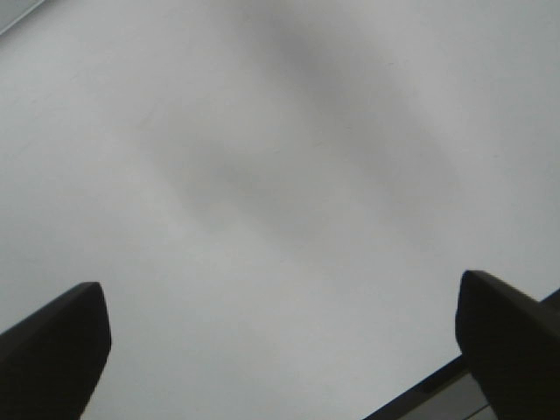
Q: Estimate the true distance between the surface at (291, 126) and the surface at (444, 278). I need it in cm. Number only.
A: 13.8
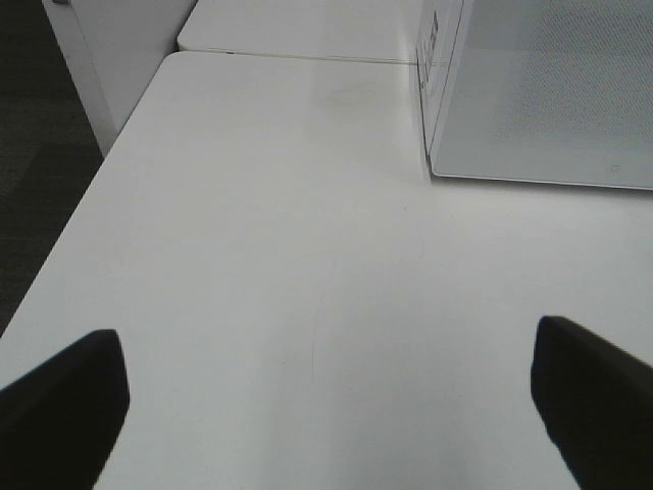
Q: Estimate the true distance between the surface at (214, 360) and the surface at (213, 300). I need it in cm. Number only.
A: 5.6
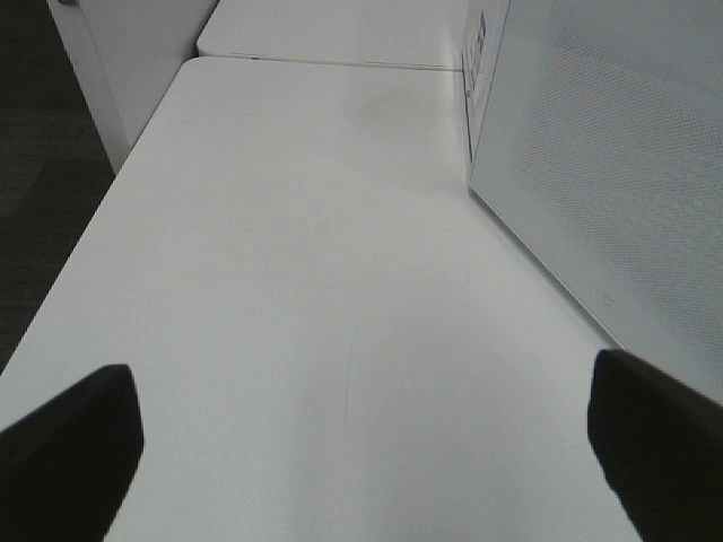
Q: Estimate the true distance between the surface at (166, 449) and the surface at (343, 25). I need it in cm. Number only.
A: 60.9
